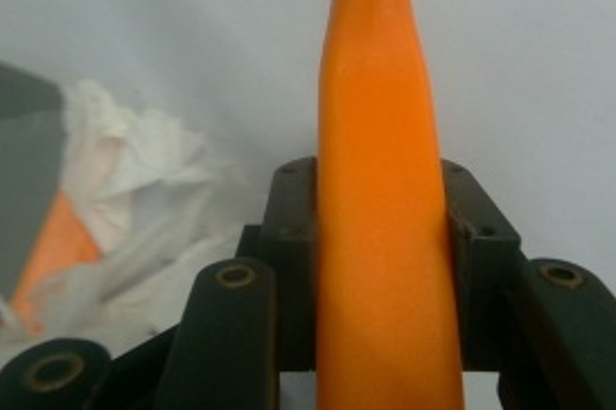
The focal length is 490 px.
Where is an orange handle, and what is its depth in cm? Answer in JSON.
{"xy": [389, 354], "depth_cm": 7.3}
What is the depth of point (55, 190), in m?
0.160
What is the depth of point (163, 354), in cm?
6.8
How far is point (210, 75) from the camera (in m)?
0.187
